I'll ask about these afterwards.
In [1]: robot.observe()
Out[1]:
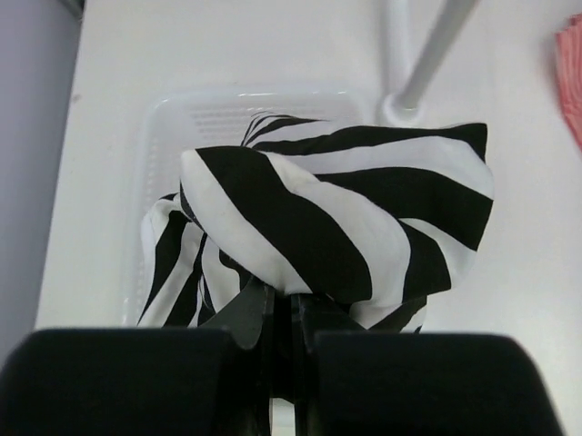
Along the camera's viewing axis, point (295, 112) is 412 mm out.
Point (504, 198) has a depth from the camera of 447 mm.
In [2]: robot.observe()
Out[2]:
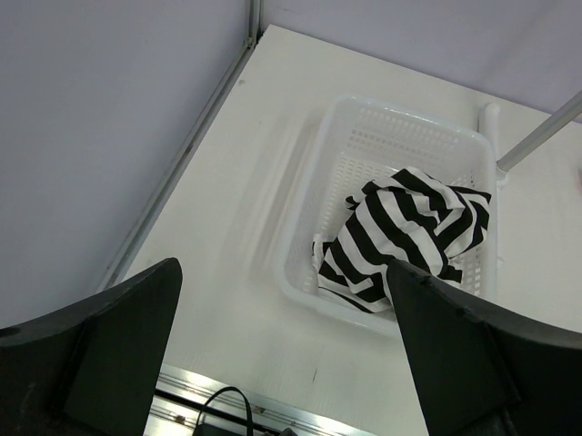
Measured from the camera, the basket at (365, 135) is 589 mm away.
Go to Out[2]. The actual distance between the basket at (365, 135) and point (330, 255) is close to 227 mm.
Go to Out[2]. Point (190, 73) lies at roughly 578 mm from the camera.
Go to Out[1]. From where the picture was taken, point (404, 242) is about 119 mm away.
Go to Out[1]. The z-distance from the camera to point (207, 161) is 132 mm.
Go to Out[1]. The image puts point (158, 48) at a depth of 550 mm.
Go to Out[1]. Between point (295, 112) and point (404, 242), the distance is 325 mm.
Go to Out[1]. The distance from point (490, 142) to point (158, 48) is 507 mm.
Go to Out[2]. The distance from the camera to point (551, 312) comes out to 533 mm.
